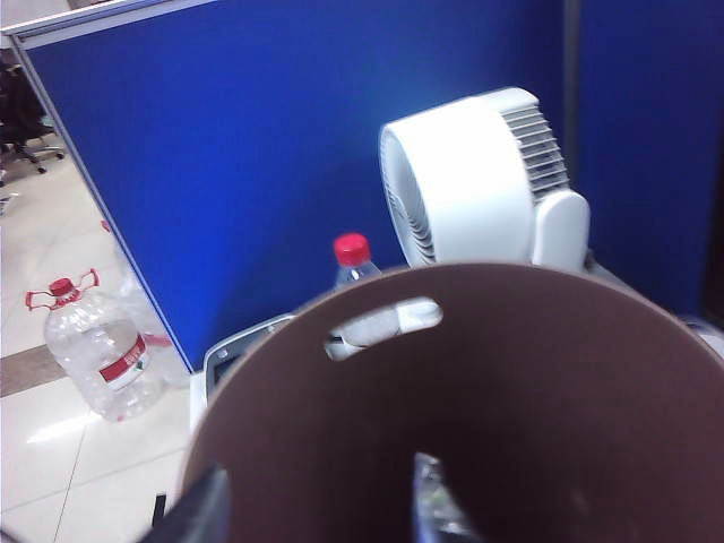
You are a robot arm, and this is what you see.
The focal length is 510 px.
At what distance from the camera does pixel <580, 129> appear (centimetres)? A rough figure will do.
67
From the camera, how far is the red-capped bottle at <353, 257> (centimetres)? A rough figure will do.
49
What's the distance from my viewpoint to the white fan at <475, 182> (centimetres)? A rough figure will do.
47
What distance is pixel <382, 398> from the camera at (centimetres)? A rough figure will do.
31
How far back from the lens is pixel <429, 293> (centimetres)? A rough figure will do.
28
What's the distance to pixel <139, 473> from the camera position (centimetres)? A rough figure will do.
161
